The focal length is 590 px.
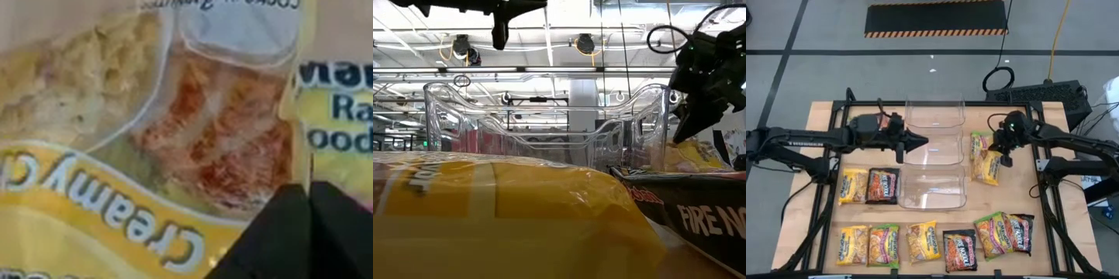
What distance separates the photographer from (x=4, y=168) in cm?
13.1

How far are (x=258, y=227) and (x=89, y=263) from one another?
4.7 cm

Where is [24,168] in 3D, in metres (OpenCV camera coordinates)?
(-0.034, 0.006, 0.129)

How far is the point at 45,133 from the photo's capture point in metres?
0.13

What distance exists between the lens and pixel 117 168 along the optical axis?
0.12 meters

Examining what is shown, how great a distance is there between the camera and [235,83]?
0.399ft

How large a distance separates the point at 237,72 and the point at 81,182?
0.04 metres

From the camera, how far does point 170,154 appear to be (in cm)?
12.2

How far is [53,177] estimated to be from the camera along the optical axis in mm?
126

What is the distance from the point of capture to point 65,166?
126 mm

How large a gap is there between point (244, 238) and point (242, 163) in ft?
0.13

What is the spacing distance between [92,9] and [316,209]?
158mm

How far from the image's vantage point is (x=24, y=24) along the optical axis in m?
0.23

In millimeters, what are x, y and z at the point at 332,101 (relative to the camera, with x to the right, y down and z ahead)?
(43, -11, 166)

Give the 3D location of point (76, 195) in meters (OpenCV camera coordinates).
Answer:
(-0.022, 0.011, 0.123)

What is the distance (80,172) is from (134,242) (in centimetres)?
1.9

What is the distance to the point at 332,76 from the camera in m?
0.17
